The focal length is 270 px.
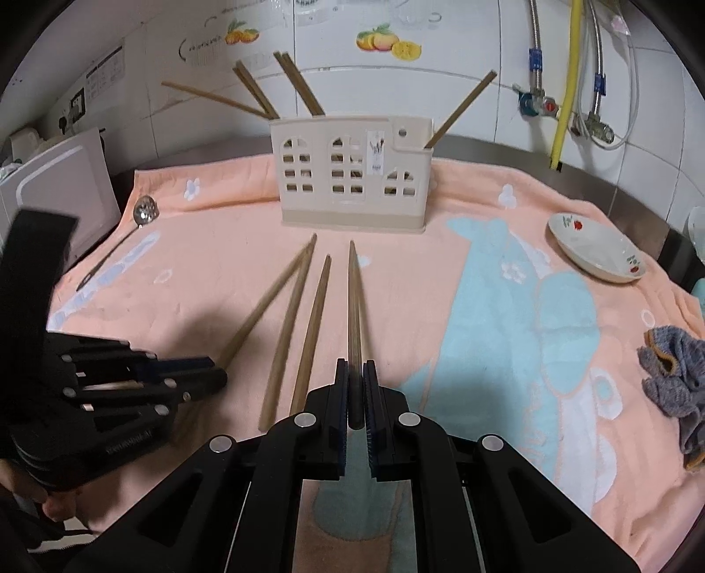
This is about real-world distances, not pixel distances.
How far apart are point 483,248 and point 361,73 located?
0.321 meters

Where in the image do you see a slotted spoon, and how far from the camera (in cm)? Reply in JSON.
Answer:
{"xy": [146, 209], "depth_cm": 40.5}

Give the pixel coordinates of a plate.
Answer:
(594, 251)

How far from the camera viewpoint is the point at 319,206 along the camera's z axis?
12.68 inches

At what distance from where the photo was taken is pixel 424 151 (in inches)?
10.18

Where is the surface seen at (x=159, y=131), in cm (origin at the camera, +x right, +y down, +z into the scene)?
(-39.5, -34.8, 37.0)

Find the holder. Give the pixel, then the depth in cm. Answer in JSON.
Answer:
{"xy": [347, 172], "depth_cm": 28.6}

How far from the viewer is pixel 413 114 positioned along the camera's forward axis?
1.140 feet

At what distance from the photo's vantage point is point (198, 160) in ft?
1.297

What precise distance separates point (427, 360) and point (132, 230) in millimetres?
563

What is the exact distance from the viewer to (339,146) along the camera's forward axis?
0.874 ft

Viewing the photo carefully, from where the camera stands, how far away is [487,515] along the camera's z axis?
1.75 inches

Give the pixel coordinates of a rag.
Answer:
(674, 375)

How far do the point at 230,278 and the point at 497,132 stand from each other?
454mm

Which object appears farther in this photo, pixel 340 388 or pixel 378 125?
pixel 378 125

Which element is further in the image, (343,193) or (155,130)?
(155,130)

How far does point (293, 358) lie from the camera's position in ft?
0.613

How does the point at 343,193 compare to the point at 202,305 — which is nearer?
the point at 202,305

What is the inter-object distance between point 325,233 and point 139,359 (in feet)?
0.820

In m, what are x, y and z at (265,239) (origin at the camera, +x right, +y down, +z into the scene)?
(-0.107, -0.076, 0.319)

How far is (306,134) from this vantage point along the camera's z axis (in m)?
0.262
